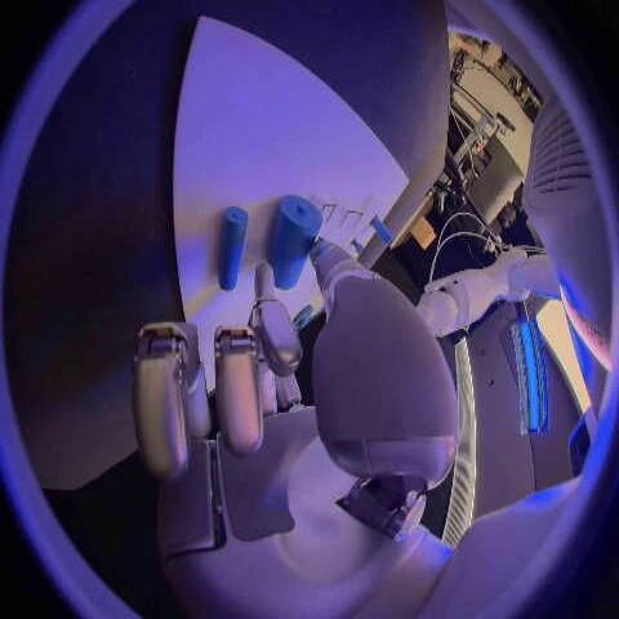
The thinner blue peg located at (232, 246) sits 9.5 centimetres from the camera.
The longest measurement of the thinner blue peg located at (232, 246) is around 4.9 centimetres.
